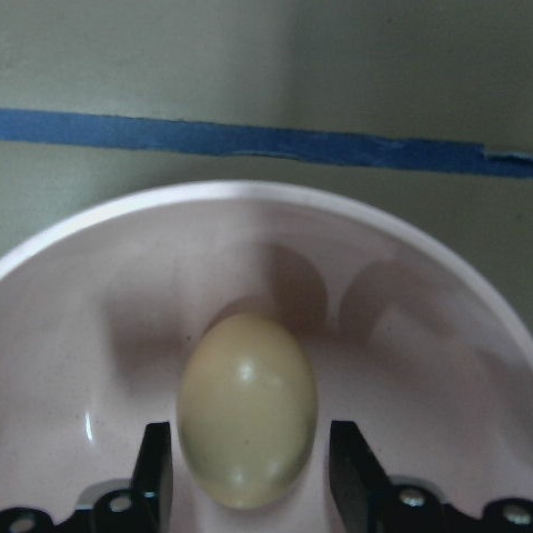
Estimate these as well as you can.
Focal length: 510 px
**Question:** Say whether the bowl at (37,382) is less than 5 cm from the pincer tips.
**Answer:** No

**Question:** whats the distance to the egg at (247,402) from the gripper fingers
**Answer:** Around 2.8 cm, I'd say.

